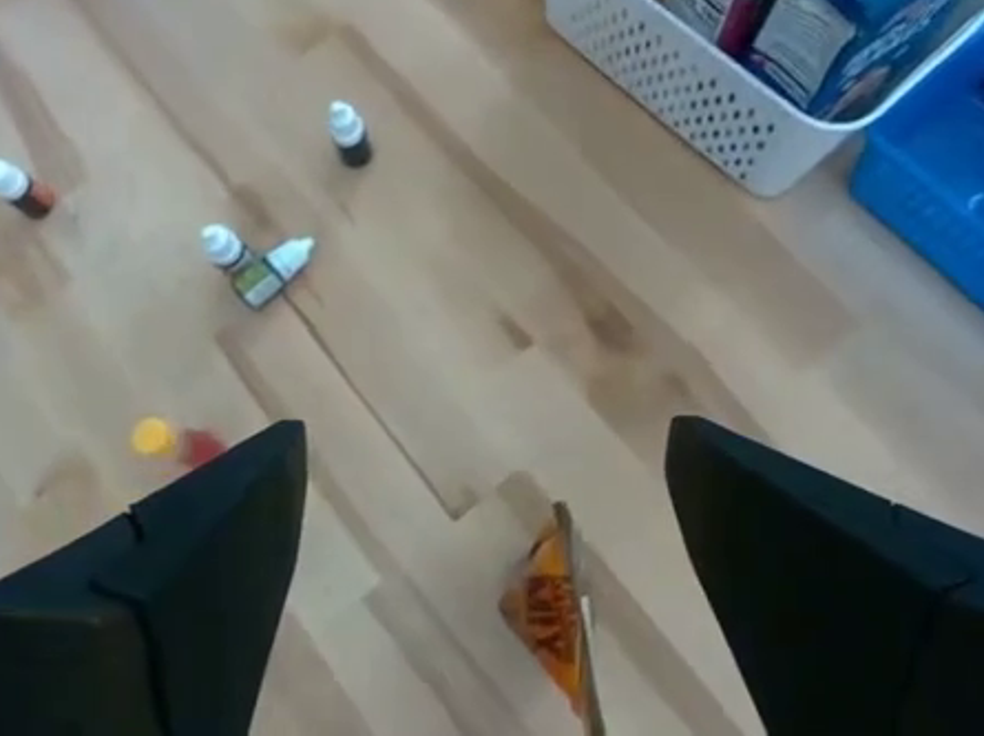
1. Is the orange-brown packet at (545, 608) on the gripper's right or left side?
Right.
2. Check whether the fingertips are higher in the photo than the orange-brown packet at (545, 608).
Yes.
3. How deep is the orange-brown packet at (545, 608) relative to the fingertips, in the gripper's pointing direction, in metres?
~0.131 m.
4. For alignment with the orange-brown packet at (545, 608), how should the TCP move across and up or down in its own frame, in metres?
0.032 m right / 0.146 m down.
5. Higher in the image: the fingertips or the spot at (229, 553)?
The fingertips.
